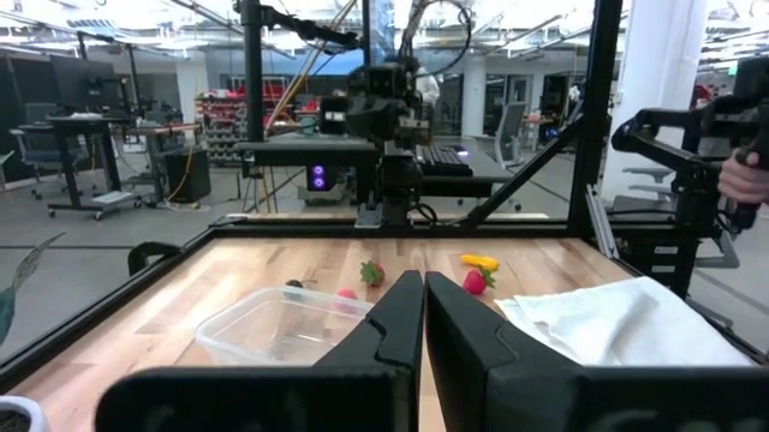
In the left-right direction, how far is the tupperware seen at (x=282, y=330) from the fingers?
14.7 cm left, more or less.

What's the vertical misalignment between the gripper heading and the tupperware seen at (x=282, y=330), seen in the wrist cam?
Just 25.0 cm down.

Would moving the gripper 50 cm in its pointing direction leave it still before the tupperware seen at (x=282, y=330)? (Y/N)
N.

